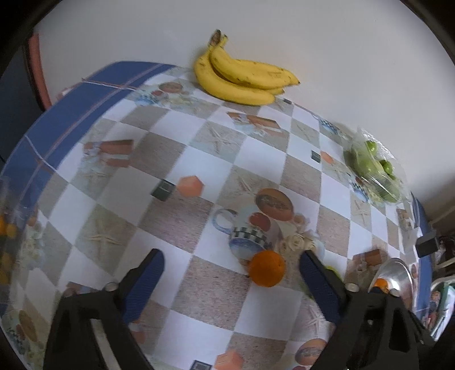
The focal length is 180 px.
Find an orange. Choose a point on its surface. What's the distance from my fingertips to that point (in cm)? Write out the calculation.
Where the fingertips would meet: at (230, 245), depth ~ 13.1 cm
Orange: at (267, 268), depth ~ 14.8 cm
Ahead = object depth - fingertip depth = 14.8 - 13.1 = 1.7 cm
Right of the fingertips ~ 3.4 cm
Down from the fingertips ~ 2.7 cm
Distance = sqrt(ahead**2 + right**2 + down**2) = sqrt(1.7**2 + 3.4**2 + 2.7**2) = 4.7 cm
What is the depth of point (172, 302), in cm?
14.2
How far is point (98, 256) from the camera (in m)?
0.141
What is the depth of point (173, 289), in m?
0.149
